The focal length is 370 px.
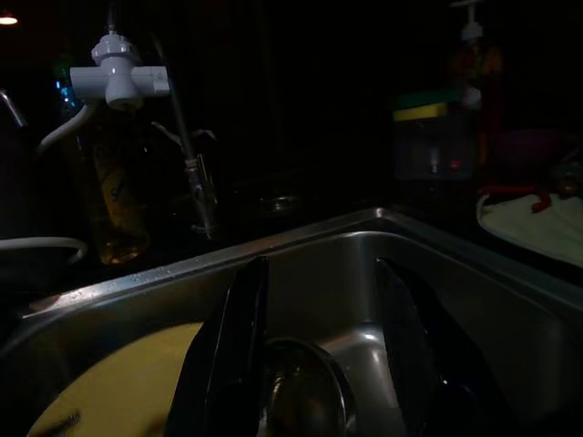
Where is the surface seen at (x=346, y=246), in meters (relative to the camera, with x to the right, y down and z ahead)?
(0.078, 0.047, 0.524)

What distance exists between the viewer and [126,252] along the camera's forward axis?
0.505 metres

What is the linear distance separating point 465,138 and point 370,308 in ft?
0.980

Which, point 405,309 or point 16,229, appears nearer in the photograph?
point 405,309

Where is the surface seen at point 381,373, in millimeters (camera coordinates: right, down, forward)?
(122, 218, 501)

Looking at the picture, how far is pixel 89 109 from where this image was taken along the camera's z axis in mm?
377

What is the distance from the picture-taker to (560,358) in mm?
288

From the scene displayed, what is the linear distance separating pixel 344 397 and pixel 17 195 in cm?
43.0

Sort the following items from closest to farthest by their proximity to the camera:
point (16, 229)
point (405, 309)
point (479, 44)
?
1. point (405, 309)
2. point (16, 229)
3. point (479, 44)

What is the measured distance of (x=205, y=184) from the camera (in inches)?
20.42

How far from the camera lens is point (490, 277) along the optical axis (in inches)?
14.42

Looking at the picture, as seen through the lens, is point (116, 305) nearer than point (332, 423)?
No

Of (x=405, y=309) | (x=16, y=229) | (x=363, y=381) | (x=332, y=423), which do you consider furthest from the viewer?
(x=363, y=381)

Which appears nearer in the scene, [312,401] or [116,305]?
[312,401]

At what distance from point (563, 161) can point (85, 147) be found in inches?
24.00

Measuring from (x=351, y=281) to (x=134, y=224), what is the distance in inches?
12.33

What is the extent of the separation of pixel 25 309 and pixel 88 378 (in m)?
0.167

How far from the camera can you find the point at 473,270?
38.3cm

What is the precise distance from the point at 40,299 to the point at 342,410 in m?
0.389

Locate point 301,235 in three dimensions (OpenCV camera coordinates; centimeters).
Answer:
(1.3, 3.2, 53.3)

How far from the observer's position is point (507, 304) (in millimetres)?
345

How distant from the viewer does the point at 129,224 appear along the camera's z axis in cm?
49.7

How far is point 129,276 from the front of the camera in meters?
0.488
